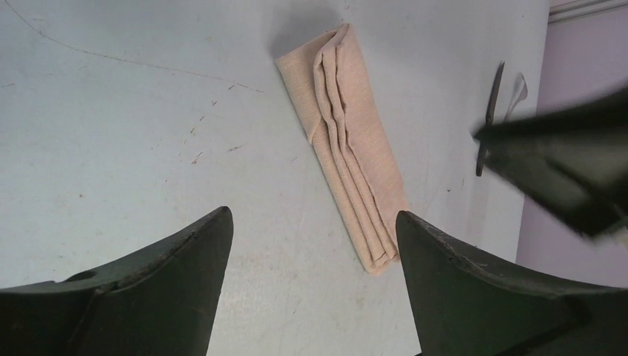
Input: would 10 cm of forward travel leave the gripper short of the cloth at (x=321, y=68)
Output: Yes
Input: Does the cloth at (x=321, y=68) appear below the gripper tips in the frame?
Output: No
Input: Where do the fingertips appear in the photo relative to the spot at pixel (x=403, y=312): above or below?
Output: Above
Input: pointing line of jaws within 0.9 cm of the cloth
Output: No
